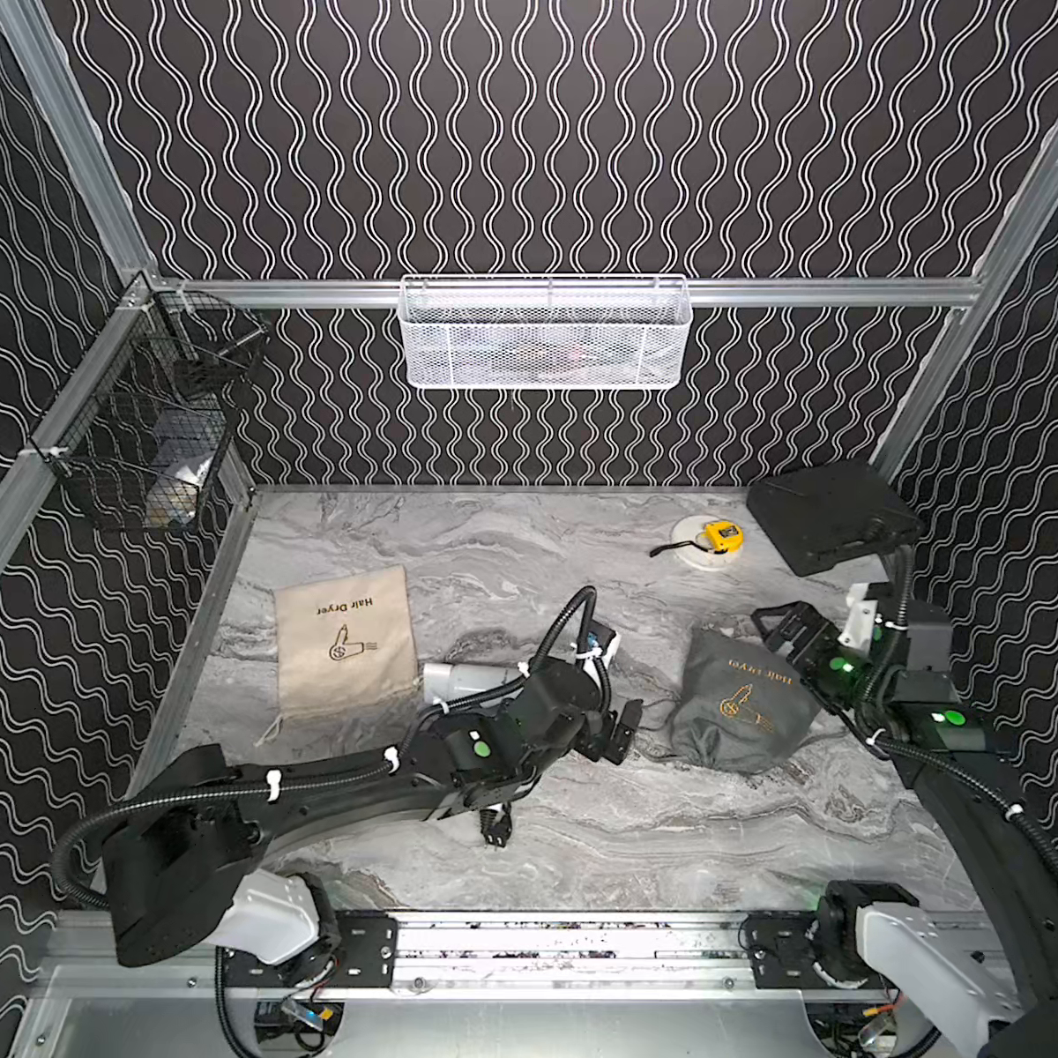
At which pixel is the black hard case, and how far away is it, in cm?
(808, 517), 113.2 cm
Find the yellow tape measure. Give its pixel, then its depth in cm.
(726, 536), 112.6 cm
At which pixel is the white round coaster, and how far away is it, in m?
(690, 528), 1.168 m
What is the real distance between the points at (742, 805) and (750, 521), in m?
0.52
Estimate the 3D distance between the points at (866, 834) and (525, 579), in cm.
59.8
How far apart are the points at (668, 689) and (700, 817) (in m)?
0.18
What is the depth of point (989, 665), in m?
0.94
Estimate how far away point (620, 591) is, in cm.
109.0
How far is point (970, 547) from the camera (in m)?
0.98
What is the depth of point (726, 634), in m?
1.03
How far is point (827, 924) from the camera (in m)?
0.68
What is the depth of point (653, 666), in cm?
100.1
